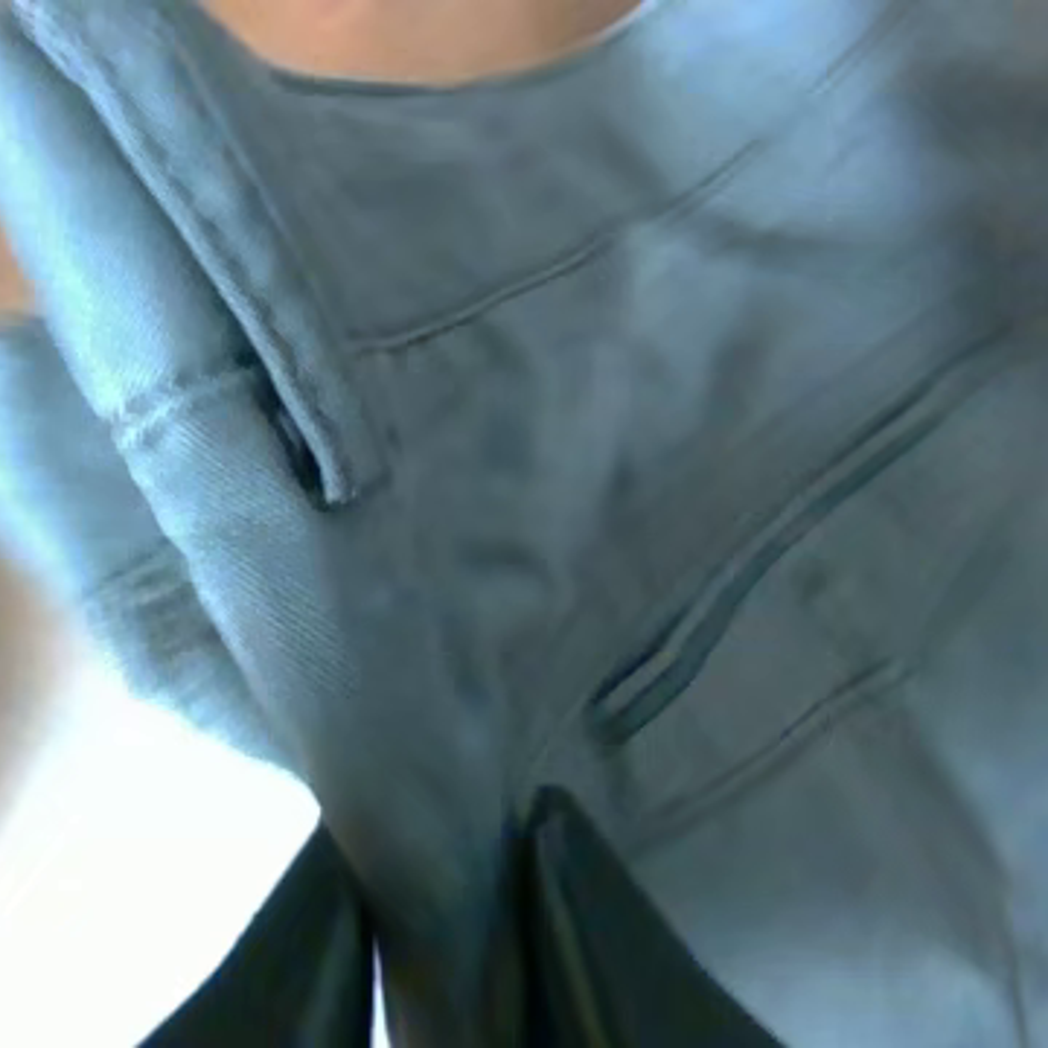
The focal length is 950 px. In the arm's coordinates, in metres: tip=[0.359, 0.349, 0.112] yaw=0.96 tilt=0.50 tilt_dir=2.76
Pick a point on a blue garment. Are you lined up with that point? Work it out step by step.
Blue garment: at (691, 423)
Going straight down, the gripper lands at: (510, 707)
Error right in the image ~ 0.038 m
Error up in the image ~ 0.062 m
Image right, in the arm's axes = (cos(yaw), sin(yaw)) = (cos(0.96), sin(0.96)) = (0.574, 0.819)
Image up, in the arm's axes = (-sin(yaw), cos(yaw)) = (-0.819, 0.574)
Move = error right * image right + error up * image up = 0.038 * (0.574, 0.819) + 0.062 * (-0.819, 0.574) = (-0.029, 0.067) m
Goal = tip + move = (0.359, 0.349) + (-0.029, 0.067) = (0.330, 0.416) m
Distance to move = sqrt((-0.029)**2 + 0.067**2) = 0.073 m
Lined up (within 0.02 m)? 0.073 >= 0.02, so no
